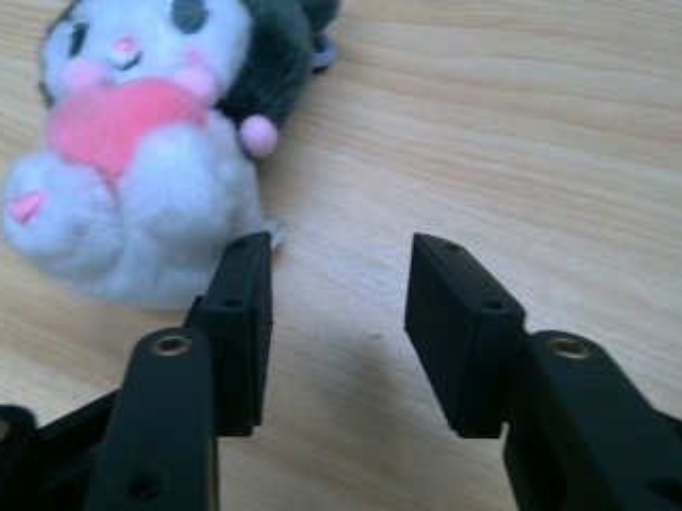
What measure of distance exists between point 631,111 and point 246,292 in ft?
0.541

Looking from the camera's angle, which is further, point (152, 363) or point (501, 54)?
point (501, 54)

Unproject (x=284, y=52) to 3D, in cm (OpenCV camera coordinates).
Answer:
(-1.4, -5.0, 11.3)

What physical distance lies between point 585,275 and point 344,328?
7.4cm

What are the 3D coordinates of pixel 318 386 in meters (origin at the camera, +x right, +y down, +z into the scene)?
(-0.006, 0.034, 0.120)

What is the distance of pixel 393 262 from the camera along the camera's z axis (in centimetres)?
13.7

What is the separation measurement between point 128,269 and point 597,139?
6.15 inches

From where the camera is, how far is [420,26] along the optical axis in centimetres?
18.2

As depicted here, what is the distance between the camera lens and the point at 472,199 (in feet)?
0.491

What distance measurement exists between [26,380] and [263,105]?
9.2 cm

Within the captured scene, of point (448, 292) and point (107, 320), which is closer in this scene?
point (448, 292)

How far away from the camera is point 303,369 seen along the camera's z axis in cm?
12.1

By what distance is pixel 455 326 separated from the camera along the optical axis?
3.10 inches

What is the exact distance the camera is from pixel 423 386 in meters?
0.123

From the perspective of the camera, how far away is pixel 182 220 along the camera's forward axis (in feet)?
0.269

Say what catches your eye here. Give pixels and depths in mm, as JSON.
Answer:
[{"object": "plush", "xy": [139, 179], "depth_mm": 81}]

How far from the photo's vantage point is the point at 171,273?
9.4cm

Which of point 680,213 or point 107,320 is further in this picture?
point 680,213
